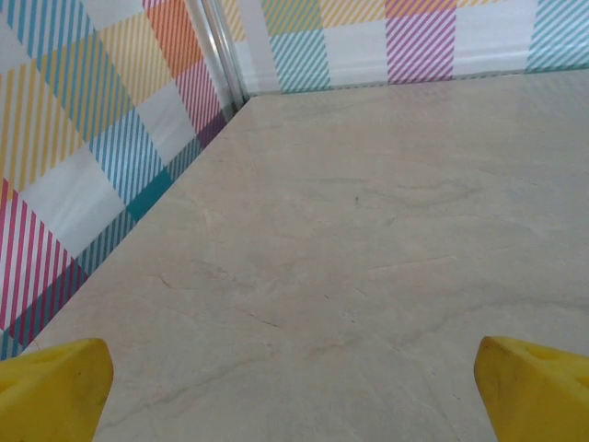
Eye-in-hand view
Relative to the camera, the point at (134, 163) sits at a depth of 45 cm.
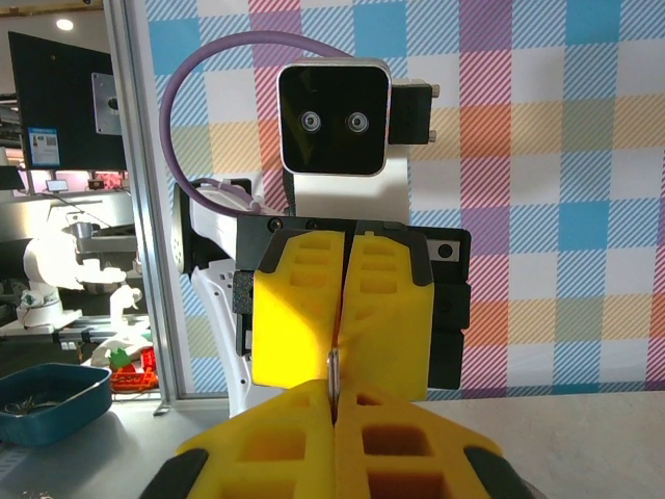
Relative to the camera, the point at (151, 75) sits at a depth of 70 cm.
